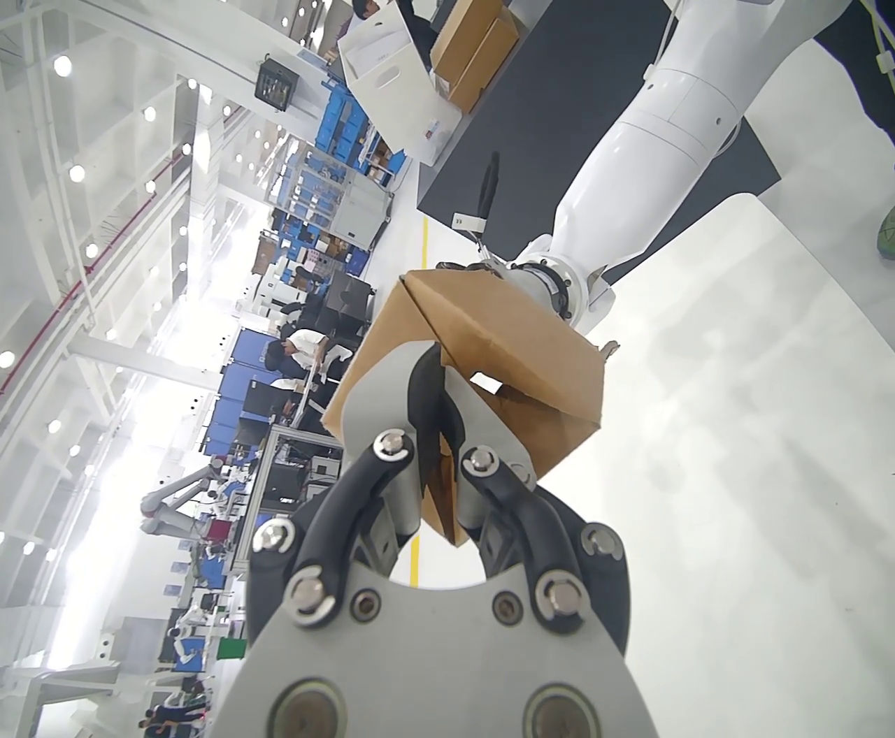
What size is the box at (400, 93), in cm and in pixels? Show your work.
Physical size ≈ 42.4 cm
Edges: (360, 24), (437, 156)
Apparent size = √((437 − 360)² + (156 − 24)²) = 153 px
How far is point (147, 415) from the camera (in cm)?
652.7
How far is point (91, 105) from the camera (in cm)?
494.1
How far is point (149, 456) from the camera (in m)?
6.351
